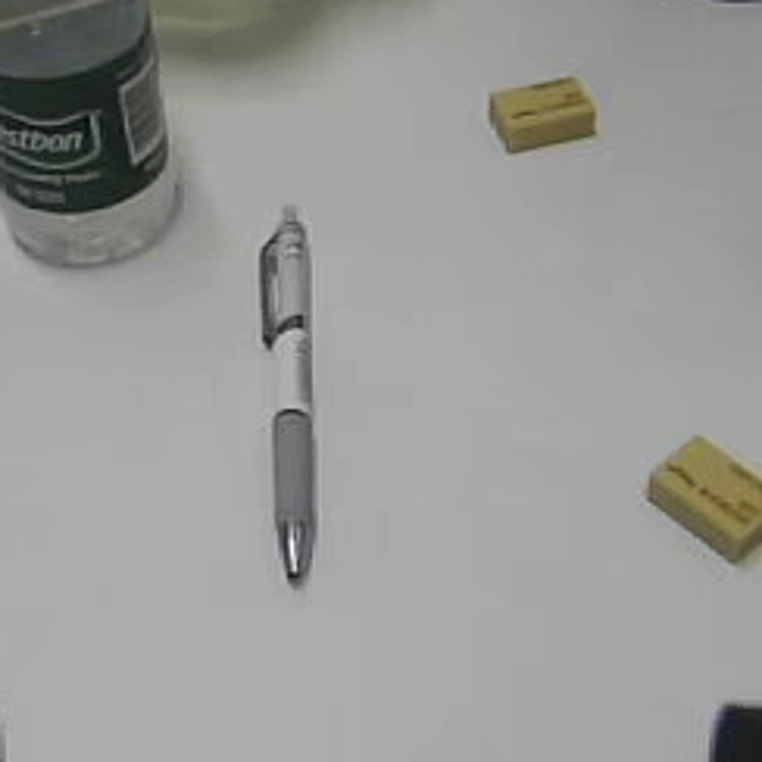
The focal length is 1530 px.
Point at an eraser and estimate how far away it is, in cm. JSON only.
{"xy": [716, 494], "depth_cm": 42.3}
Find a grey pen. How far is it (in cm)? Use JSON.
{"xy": [288, 388], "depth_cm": 45.9}
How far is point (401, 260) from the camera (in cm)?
50.4
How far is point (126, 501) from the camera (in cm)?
44.4
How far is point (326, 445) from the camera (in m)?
0.455
